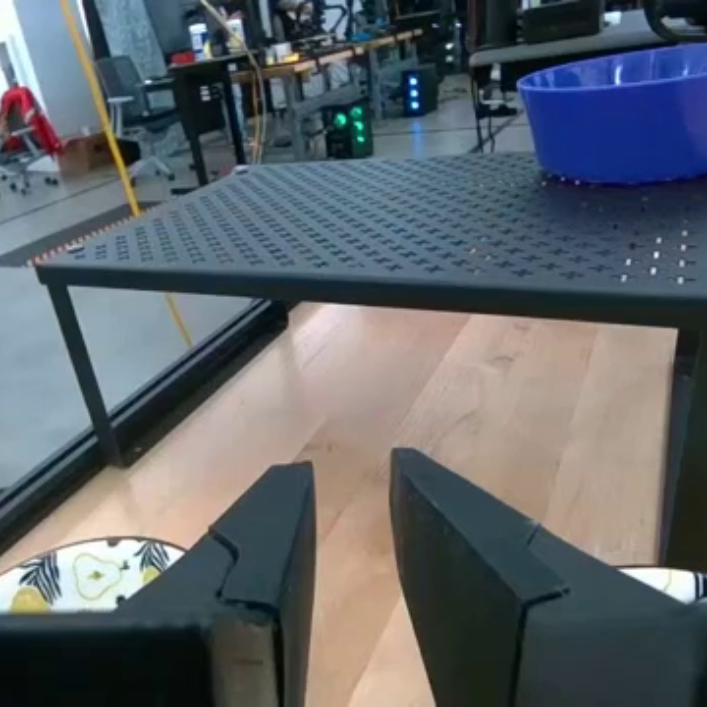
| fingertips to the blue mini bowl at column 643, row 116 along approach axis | 19 centimeters |
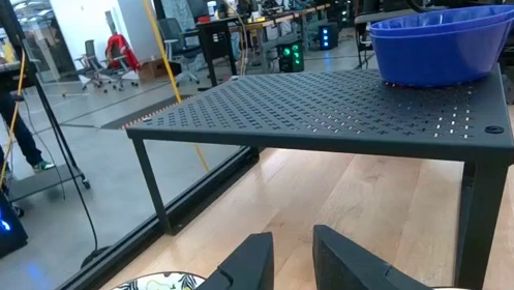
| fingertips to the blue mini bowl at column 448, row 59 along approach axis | 19 centimeters |
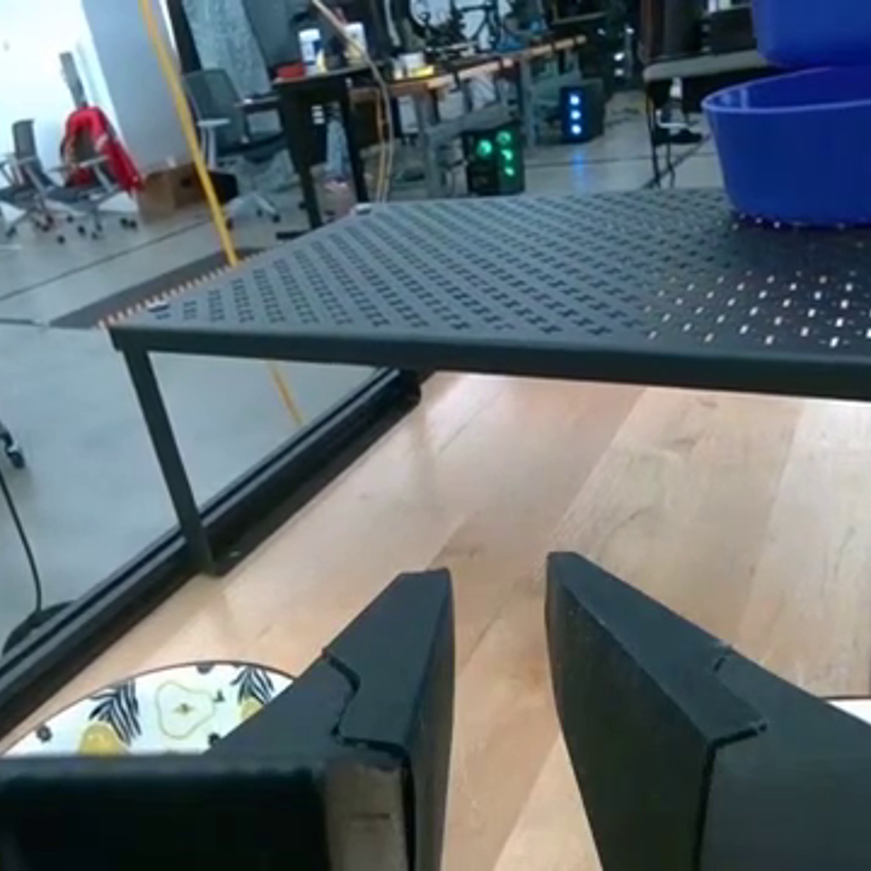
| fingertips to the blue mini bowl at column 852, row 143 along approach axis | 19 centimeters |
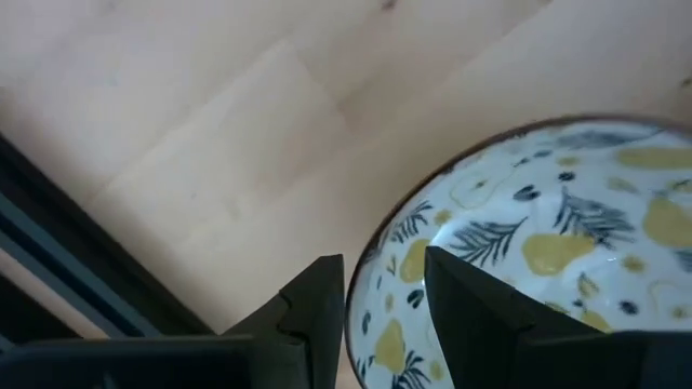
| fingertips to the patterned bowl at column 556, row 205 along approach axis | 2 centimeters |
